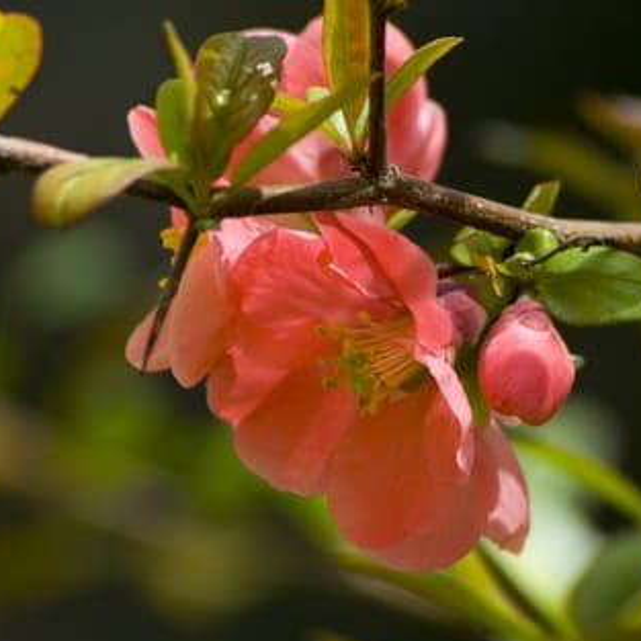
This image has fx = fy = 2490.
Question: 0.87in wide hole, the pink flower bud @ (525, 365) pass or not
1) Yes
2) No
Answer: 1

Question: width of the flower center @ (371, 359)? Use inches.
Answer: 0.6in

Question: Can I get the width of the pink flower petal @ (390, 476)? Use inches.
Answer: 0.8in

